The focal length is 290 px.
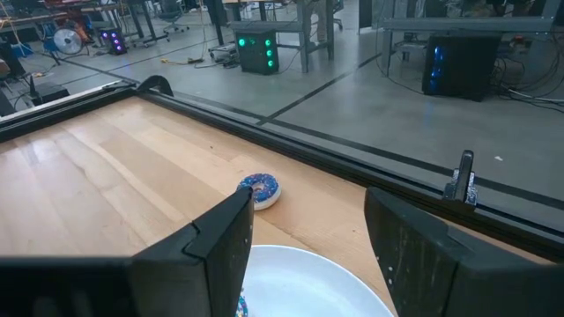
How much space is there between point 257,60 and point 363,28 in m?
2.12

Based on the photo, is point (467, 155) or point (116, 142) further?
point (116, 142)

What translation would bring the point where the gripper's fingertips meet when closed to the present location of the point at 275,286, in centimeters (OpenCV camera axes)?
(-1.5, 7.6, 10.0)

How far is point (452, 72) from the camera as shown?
2.34m

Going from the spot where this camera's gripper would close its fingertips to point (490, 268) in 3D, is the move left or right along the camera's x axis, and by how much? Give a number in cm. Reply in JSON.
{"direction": "right", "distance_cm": 2.9}

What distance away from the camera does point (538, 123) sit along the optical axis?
75.16 inches

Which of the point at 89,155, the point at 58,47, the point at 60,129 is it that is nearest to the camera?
the point at 89,155

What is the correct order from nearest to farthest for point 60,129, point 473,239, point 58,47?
point 473,239
point 60,129
point 58,47

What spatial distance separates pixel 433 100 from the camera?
2386 mm

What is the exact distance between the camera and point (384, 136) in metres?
2.01

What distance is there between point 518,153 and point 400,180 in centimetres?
187.1

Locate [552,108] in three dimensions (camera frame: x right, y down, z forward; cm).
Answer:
(196.6, -35.3, 205.0)

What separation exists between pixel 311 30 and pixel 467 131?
2.47 m

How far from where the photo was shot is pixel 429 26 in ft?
8.68

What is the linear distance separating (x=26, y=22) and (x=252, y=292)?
16.781 feet

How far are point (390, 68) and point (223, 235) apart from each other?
3.50m

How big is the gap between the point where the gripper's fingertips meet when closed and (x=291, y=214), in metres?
0.19

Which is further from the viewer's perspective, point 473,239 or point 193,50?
point 193,50

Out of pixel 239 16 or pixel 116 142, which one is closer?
pixel 116 142

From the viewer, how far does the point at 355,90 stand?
109.16 inches

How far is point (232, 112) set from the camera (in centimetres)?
268.4

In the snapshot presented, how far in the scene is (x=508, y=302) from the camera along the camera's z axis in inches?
1.87

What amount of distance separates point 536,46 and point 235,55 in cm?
335.6

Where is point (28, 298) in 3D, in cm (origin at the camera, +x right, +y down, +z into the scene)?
(-3.1, 1.7, 3.5)

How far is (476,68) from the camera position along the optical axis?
2253 mm

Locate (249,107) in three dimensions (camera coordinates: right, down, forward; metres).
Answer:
(-0.300, -0.472, 2.717)

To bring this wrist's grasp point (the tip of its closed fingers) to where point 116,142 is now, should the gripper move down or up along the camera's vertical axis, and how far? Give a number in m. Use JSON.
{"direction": "up", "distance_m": 0.045}
